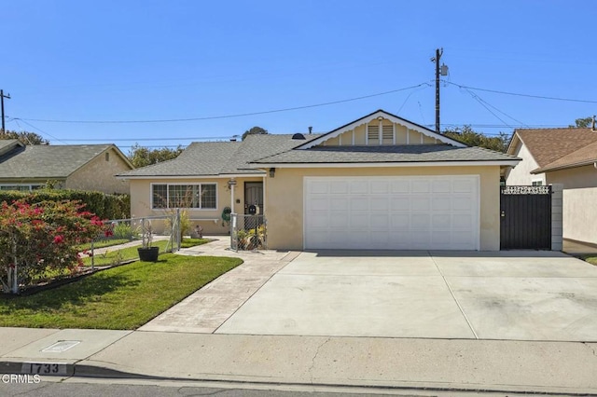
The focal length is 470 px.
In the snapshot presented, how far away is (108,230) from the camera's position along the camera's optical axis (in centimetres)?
1091

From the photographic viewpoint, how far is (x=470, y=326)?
21.5ft

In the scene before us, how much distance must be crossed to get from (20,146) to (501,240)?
30104 millimetres

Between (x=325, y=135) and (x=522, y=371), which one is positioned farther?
(x=325, y=135)

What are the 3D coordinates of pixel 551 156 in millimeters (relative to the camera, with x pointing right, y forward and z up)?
(11038, 20297, 1850)

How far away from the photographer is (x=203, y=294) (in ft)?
29.2

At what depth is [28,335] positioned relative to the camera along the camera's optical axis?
6.32m

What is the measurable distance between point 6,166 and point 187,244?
16817 mm

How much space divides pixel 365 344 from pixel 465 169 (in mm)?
9826

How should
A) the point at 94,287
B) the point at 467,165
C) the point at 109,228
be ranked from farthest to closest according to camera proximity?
the point at 467,165
the point at 109,228
the point at 94,287

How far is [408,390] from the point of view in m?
4.66

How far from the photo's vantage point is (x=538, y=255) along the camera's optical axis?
1314 centimetres

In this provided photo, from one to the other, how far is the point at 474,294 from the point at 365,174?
22.1 ft

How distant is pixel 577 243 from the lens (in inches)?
644

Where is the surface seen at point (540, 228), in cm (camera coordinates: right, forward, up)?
(748, 1438, -94)

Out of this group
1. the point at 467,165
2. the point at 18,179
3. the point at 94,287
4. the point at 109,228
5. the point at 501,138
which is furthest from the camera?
the point at 501,138

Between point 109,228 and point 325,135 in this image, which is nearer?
point 109,228

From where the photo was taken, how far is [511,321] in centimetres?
680

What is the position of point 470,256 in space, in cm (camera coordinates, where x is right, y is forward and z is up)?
(484, 1311, -164)

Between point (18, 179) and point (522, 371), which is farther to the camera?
point (18, 179)

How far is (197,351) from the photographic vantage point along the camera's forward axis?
5.75m

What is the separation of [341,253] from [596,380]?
9.32 metres

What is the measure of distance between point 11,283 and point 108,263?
337cm
